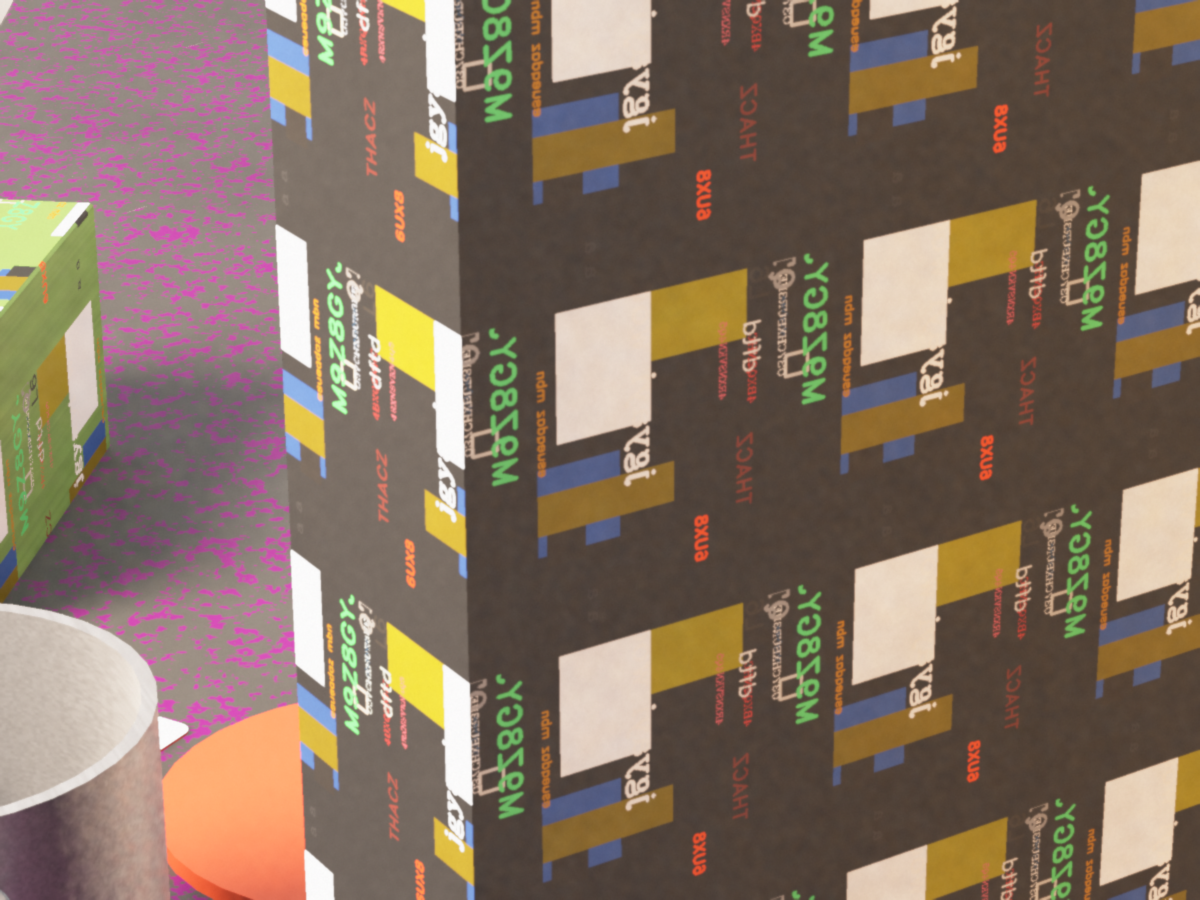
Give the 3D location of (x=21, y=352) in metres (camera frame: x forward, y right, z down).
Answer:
(0.879, -0.147, -0.025)

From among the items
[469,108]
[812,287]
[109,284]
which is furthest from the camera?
[109,284]

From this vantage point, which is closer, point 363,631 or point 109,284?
point 363,631

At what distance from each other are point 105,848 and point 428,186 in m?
0.196

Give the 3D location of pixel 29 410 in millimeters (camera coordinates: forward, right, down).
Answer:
(889, -147, -10)

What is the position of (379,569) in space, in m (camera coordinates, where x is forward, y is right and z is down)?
(0.513, -0.033, 0.018)

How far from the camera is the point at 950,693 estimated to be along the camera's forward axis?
55.1 centimetres

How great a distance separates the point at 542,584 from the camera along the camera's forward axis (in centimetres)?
49.7

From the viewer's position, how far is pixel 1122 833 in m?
0.585

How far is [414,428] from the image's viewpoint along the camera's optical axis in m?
0.493

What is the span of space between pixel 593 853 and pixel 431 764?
2.9cm

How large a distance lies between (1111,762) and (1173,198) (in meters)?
0.099

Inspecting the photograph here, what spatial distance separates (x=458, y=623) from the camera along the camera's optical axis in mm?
495

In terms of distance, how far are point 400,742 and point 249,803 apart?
0.260m

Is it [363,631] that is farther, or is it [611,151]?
[363,631]

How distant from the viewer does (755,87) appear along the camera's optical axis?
0.488 meters

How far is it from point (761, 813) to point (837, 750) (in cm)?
1.6

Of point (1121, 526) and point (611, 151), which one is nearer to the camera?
point (611, 151)

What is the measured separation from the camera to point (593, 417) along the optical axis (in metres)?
0.492

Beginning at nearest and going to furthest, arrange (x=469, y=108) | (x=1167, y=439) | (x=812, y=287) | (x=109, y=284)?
(x=469, y=108), (x=812, y=287), (x=1167, y=439), (x=109, y=284)

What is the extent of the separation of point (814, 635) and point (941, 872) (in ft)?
0.188

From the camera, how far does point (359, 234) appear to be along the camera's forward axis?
1.620 ft

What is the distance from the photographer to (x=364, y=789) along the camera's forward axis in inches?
21.05
